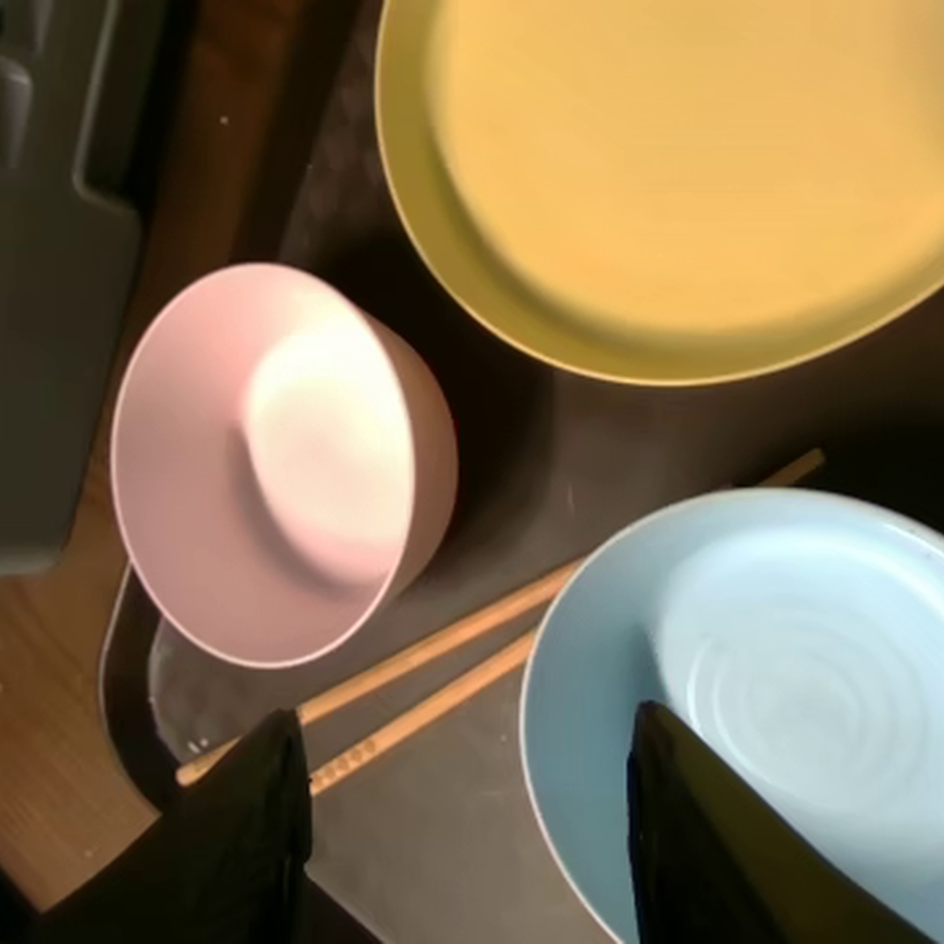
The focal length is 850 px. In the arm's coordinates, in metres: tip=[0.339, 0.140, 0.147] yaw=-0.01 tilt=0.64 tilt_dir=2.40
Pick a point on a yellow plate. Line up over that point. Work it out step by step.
Yellow plate: pixel (706, 174)
Going straight down, the gripper lands at: (725, 595)
Error right in the image ~ -0.007 m
Error up in the image ~ 0.113 m
Image right, in the arm's axes = (cos(yaw), sin(yaw)) = (cos(-0.01), sin(-0.01)) = (1.000, -0.010)
Image up, in the arm's axes = (-sin(yaw), cos(yaw)) = (0.010, 1.000)
Move = error right * image right + error up * image up = -0.007 * (1.000, -0.010) + 0.113 * (0.010, 1.000) = (-0.006, 0.113) m
Target = tip + move = (0.339, 0.140) + (-0.006, 0.113) = (0.333, 0.253) m
Distance to move = sqrt((-0.006)**2 + 0.113**2) = 0.113 m
Lined up already (within 0.02 m)? 0.113 >= 0.02, so no
